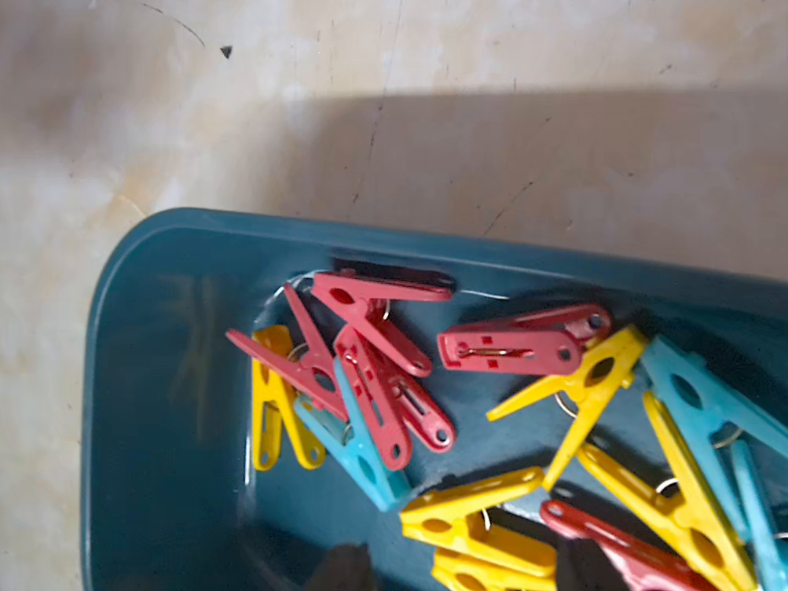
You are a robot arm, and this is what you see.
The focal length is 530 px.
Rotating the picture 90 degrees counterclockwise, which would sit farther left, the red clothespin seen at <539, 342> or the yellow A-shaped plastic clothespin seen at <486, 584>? The red clothespin.
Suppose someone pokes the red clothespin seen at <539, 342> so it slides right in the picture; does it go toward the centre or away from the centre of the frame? Away from the centre.
